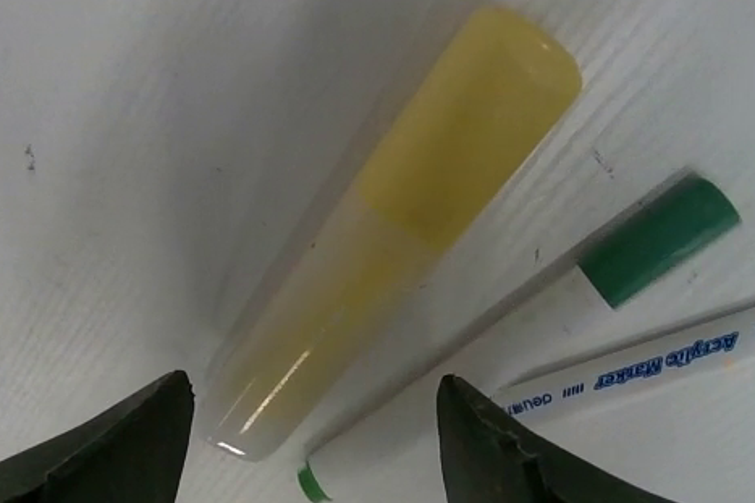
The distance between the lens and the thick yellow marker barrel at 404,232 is 12.4 centimetres.
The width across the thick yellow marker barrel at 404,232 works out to 2.4 centimetres.
